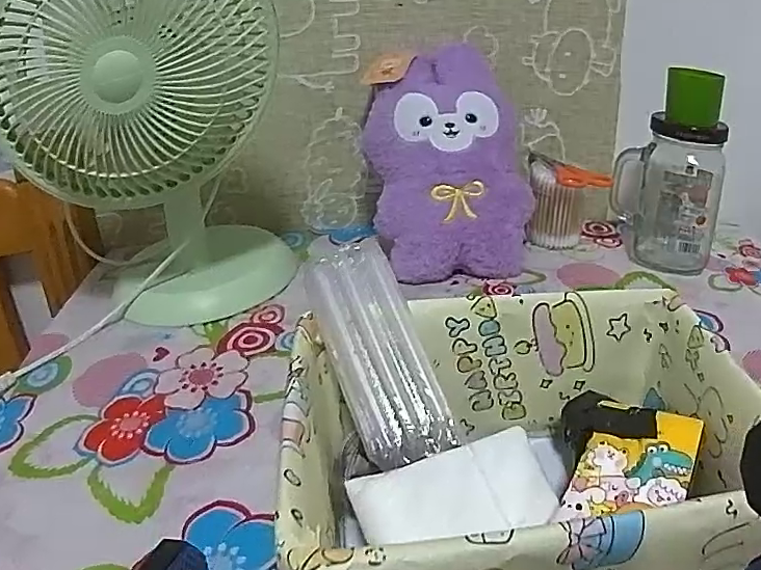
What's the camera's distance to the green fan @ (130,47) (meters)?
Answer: Looks like 0.322 m.
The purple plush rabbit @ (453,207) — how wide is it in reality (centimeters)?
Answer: About 11.9 cm, judging by the image.
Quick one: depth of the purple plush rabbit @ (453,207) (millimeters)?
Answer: Roughly 514 mm from the viewpoint.
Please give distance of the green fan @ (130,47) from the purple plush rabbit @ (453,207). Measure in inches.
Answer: Best guess: 11.2 in.
